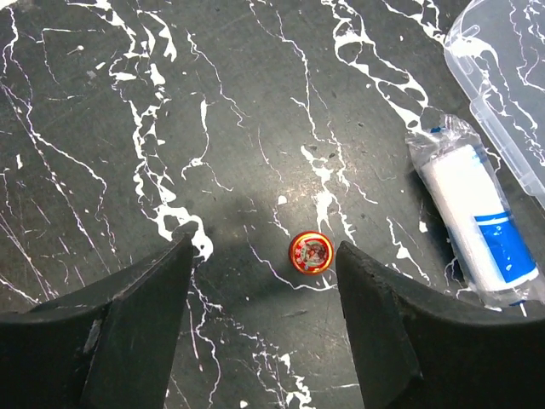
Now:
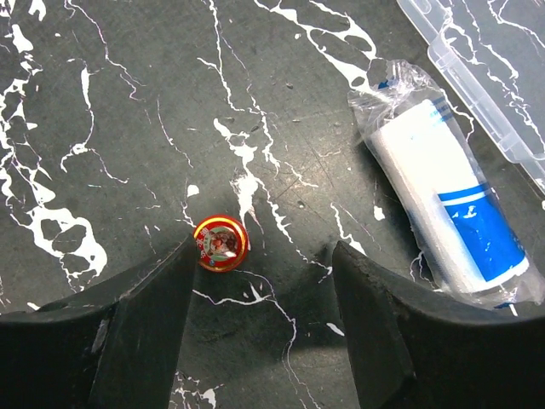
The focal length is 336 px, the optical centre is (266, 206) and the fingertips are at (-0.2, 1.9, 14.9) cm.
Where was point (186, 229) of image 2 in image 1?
[275, 230]
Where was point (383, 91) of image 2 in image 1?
[435, 135]
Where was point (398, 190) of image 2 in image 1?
[442, 210]
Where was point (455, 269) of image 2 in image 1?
[482, 273]
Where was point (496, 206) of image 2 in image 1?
[517, 228]
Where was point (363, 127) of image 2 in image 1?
[416, 160]
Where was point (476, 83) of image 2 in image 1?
[504, 132]
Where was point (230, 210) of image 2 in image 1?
[309, 217]
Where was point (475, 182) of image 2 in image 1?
[502, 209]
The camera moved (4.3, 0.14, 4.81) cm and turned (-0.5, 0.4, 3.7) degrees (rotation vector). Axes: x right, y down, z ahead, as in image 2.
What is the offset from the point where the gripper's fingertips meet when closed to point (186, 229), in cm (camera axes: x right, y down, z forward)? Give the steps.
In image 1: (275, 230)
Lens distortion: small
With the camera's turn undone = (275, 230) rotated by (0.5, -0.4, -3.7) degrees = (274, 226)
Shift in x = 274 - 186 = 88 px
Pixels from centre = 274 - 266 = 8 px
Depth = (focal length * move right - pixels from centre * move ahead) / shift = (336 * 4.3 - 8 * 4.81) / 88 = (1444.8 - 38.48) / 88 = 1406.32 / 88 = 16.0 cm
Right of the camera = (x - centre x) * depth / focal length = (186 - 266) * 16.0 / 336 = -3.8 cm
Down from the camera = (y - centre y) * depth / focal length = (229 - 206) * 16.0 / 336 = 1.1 cm
From the fingertips = (right, down, depth) - fingertips = (-3.8, 1.1, 16.0) - (-0.2, 1.9, 14.9) = (-3.6, -0.8, 1.1) cm
If I closed now, would that point be between the fingertips? maybe
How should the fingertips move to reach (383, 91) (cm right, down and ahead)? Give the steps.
In image 1: (435, 135)
Lens distortion: small
With the camera's turn undone = (435, 135) rotated by (0.5, -0.4, -3.7) degrees = (427, 122)
Shift in x = 427 - 383 = 44 px
Pixels from centre = 427 - 266 = 161 px
Depth = (focal length * move right - pixels from centre * move ahead) / shift = (336 * 4.3 - 161 * 4.81) / 44 = (1444.8 - 774.41) / 44 = 670.39 / 44 = 15.2 cm
Right of the camera = (x - centre x) * depth / focal length = (383 - 266) * 15.2 / 336 = 5.3 cm
Down from the camera = (y - centre y) * depth / focal length = (91 - 206) * 15.2 / 336 = -5.2 cm
From the fingertips = (right, down, depth) - fingertips = (5.3, -5.2, 15.2) - (-0.2, 1.9, 14.9) = (5.5, -7.1, 0.3) cm
If I closed now, would that point be between the fingertips? no
